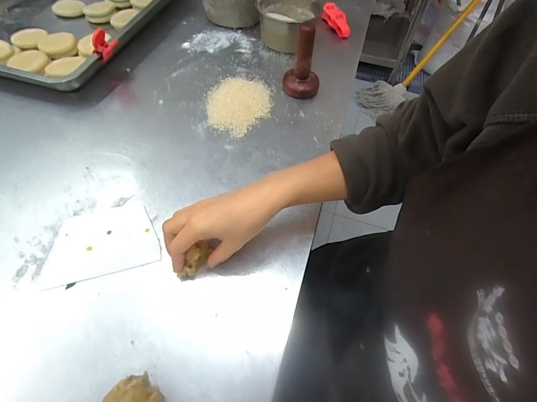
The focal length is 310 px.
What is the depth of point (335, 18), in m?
0.72
